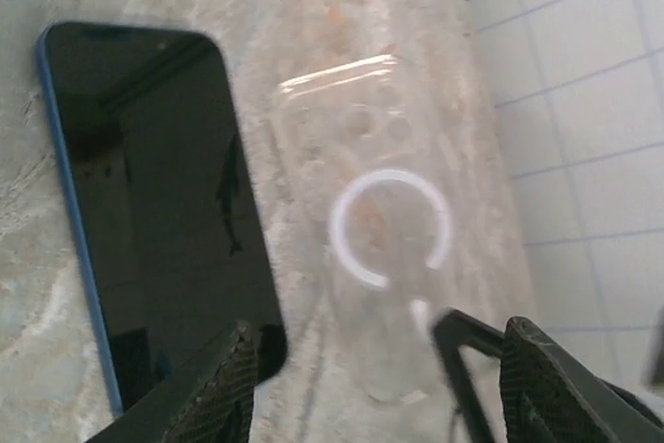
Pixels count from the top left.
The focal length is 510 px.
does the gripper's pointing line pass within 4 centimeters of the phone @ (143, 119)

No.

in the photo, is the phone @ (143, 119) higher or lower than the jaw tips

Higher.

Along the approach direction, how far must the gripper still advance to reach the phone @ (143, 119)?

Around 10.7 centimeters.

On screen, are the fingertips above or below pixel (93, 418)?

Above.

